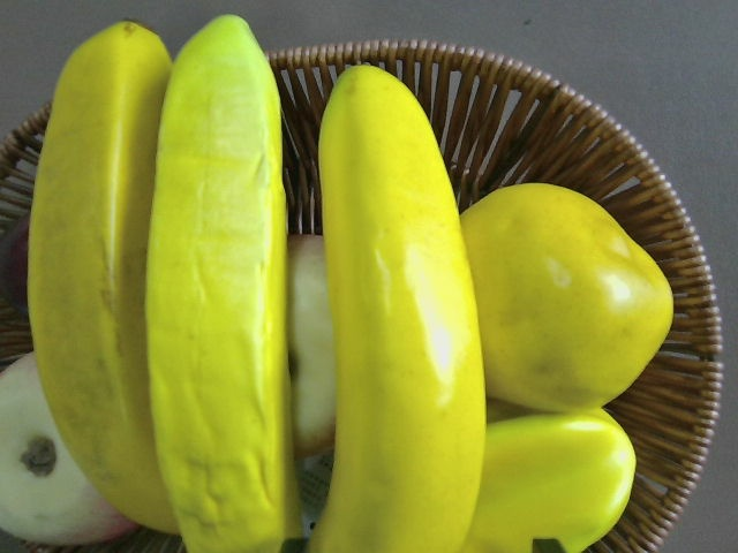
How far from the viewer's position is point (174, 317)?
5.44 inches

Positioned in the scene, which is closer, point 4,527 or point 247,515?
point 247,515

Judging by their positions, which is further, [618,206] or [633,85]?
[633,85]

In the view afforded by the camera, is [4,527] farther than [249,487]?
Yes

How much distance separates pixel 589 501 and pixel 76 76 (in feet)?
0.685

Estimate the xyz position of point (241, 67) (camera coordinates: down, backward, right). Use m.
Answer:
(-0.062, -0.160, -0.039)

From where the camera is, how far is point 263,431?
0.141 metres

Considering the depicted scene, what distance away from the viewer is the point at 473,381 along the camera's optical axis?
0.143 m

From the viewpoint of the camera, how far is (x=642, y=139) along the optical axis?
0.718 feet

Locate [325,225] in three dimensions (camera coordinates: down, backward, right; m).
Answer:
(-0.015, -0.159, -0.013)

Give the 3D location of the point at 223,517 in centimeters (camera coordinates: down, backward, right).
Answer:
(6.5, -14.2, -3.9)

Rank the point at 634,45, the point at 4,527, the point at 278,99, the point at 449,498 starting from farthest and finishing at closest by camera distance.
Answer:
the point at 634,45 > the point at 4,527 > the point at 278,99 > the point at 449,498

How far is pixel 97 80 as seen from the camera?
16.5 cm

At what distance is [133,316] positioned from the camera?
0.151m

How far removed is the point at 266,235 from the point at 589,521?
0.130 meters

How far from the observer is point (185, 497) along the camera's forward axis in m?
0.142

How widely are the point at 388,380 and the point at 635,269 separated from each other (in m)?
0.082

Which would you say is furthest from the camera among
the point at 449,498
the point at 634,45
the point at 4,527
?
the point at 634,45

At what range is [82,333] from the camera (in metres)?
0.152

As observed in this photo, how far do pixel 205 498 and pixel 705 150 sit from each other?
22.3 cm

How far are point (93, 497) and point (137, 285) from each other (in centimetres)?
8.6

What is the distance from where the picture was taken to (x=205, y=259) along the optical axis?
14.1 centimetres

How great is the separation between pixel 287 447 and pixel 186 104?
0.103 m
